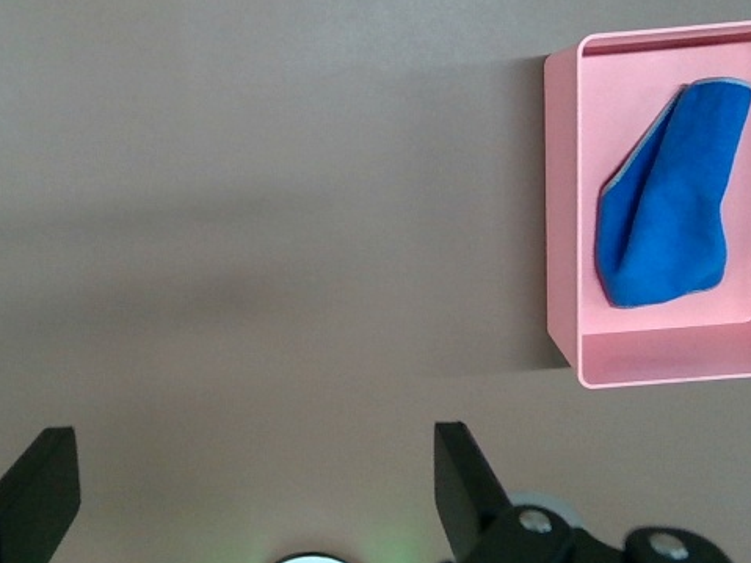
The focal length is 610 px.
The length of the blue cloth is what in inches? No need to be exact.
9 in
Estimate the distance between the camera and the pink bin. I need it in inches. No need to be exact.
24 in
